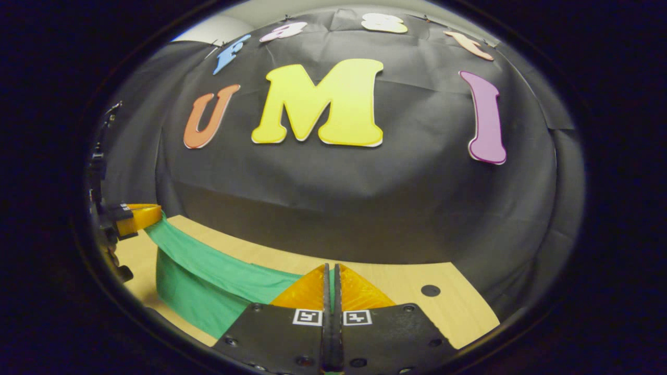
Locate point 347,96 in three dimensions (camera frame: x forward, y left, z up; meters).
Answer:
(0.351, -0.030, 0.273)

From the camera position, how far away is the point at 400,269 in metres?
0.407

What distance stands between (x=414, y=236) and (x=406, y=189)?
14.9 centimetres

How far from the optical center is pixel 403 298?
0.284 m

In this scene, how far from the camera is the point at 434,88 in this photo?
0.954 ft

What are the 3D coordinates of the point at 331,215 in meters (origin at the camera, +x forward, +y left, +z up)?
(0.393, 0.009, -0.063)

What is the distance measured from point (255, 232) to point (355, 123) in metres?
0.447

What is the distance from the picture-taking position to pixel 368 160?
35.5 centimetres

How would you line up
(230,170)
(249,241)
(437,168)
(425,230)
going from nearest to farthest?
(437,168), (425,230), (230,170), (249,241)

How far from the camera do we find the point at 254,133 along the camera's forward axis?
40.7cm

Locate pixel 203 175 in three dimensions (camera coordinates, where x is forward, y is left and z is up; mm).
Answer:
(442, 460, 67)

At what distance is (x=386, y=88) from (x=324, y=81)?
0.555 ft

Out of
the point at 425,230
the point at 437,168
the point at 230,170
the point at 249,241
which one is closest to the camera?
the point at 437,168

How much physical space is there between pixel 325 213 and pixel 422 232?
254 mm

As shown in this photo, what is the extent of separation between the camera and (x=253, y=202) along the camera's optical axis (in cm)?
42.2

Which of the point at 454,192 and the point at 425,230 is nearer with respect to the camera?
the point at 454,192

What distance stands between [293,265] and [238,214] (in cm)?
24.0

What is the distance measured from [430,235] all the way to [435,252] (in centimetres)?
8.5

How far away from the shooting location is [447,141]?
29.8 cm

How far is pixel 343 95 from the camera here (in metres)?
0.353

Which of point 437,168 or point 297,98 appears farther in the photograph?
point 297,98

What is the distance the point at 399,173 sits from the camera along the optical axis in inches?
13.43
